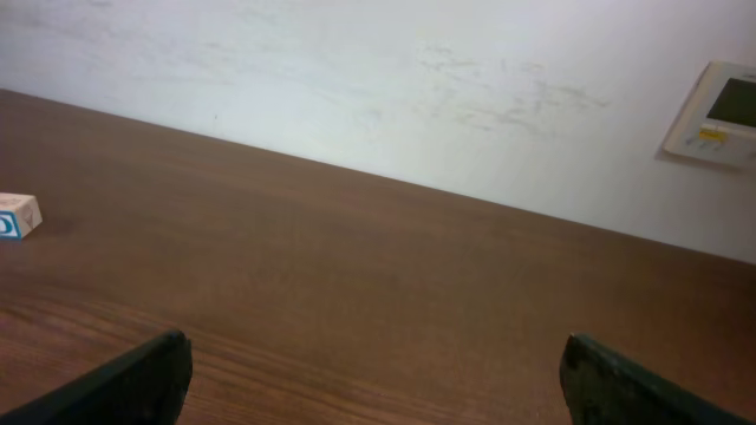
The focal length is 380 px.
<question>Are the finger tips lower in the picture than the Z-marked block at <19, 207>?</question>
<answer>Yes</answer>
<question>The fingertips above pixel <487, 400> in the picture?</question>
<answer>Yes</answer>
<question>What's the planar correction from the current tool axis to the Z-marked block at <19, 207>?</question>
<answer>32.6 cm to the left, 6.9 cm down</answer>
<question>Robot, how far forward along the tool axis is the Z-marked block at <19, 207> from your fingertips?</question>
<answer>Around 24.3 cm</answer>
